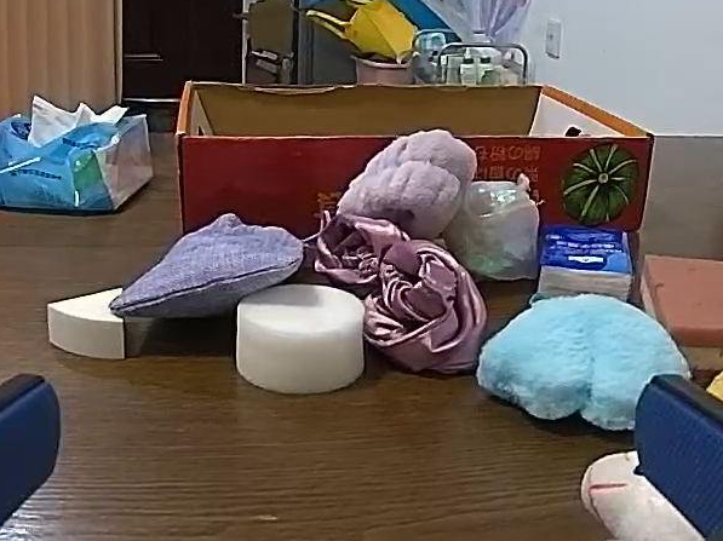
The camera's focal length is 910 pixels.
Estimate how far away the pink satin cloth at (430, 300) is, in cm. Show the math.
True size: about 5.9 cm
Opposite edges: (410, 369), (445, 249)
Size in pixels = sqrt((445 - 410)^2 + (369 - 249)^2) = 125 px
Depth = focal length * true size / size in pixels = 910 * 5.9 / 125 = 43.0 cm
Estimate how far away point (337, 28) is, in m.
3.12
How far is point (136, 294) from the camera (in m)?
0.42
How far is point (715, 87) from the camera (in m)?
1.44
